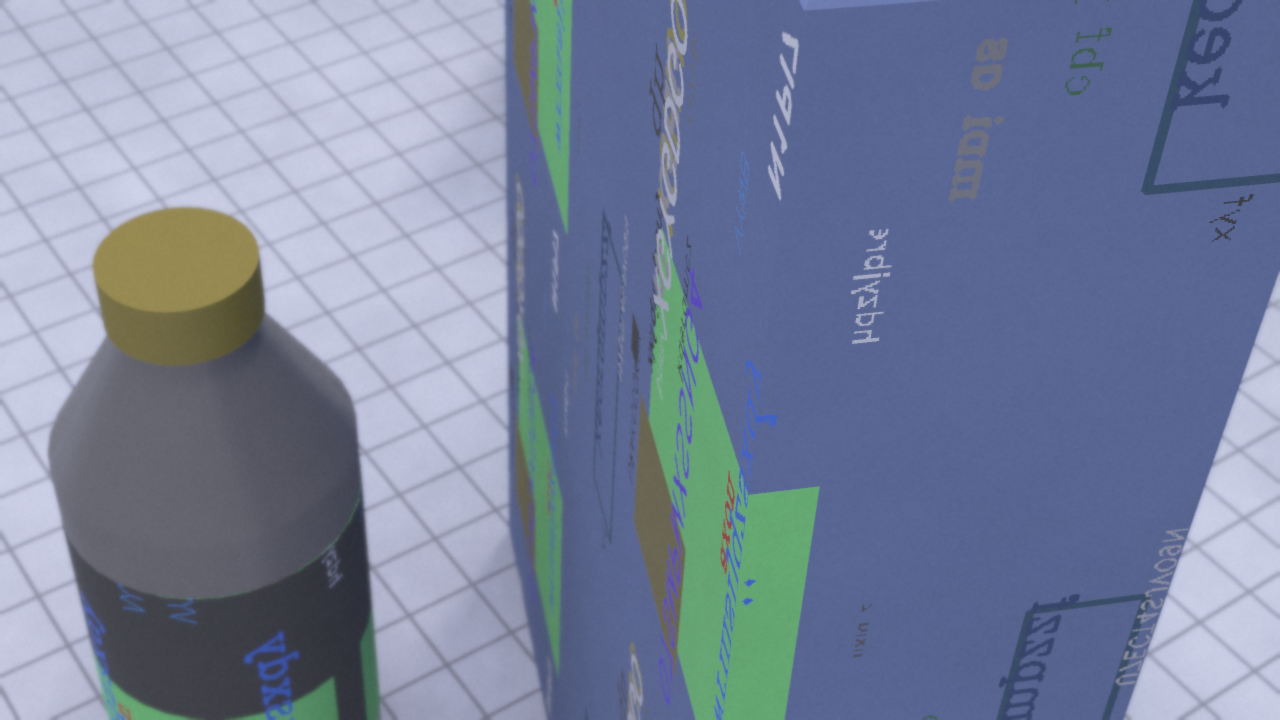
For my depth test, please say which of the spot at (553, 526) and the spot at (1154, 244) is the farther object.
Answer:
the spot at (553, 526)
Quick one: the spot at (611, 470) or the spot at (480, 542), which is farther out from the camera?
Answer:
the spot at (480, 542)
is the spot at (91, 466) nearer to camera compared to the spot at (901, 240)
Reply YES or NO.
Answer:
NO
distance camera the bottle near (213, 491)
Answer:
0.364 m
